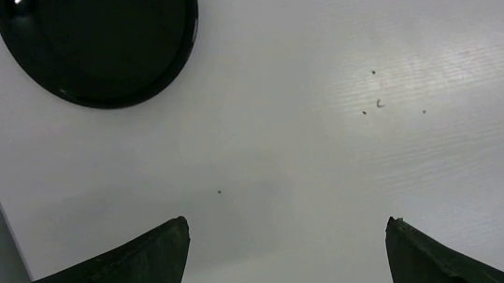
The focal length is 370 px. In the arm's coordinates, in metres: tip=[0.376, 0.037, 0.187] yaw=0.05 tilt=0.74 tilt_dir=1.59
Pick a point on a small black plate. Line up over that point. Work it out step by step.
Small black plate: at (100, 29)
Spot straight below the gripper: (289, 177)
Offset right in the image: about -0.145 m
Offset up in the image: about 0.121 m
Image right, in the arm's axes = (cos(yaw), sin(yaw)) = (cos(0.05), sin(0.05)) = (0.999, 0.050)
Image up, in the arm's axes = (-sin(yaw), cos(yaw)) = (-0.050, 0.999)
Move = offset right * image right + offset up * image up = -0.145 * (0.999, 0.050) + 0.121 * (-0.050, 0.999) = (-0.151, 0.114) m
New position = tip + move = (0.376, 0.037) + (-0.151, 0.114) = (0.225, 0.151) m
Distance to move = sqrt((-0.151)^2 + 0.114^2) = 0.189 m
Lined up to begin with (within 0.02 m)? 0.189 >= 0.02, so no
